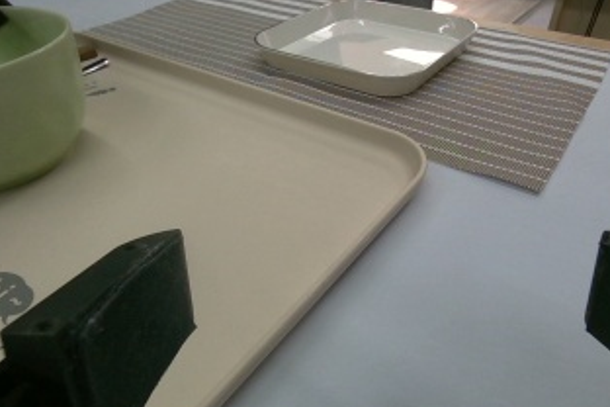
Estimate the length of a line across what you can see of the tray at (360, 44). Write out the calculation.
Actual span: about 15.3 cm
Edges: (274, 27), (449, 62)
Apparent span = sqrt((449 - 274)^2 + (62 - 27)^2) = 178 px
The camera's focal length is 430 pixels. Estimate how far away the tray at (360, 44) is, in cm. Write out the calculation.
Depth = focal length * actual span / apparent span = 430 * 15.3 / 178 = 37.0 cm
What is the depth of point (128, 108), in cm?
29.0
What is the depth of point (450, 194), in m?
0.23
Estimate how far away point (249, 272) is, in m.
0.18
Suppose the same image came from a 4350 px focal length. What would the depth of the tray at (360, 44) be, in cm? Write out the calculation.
Depth = focal length * actual span / apparent span = 4350 * 15.3 / 178 = 373.9 cm
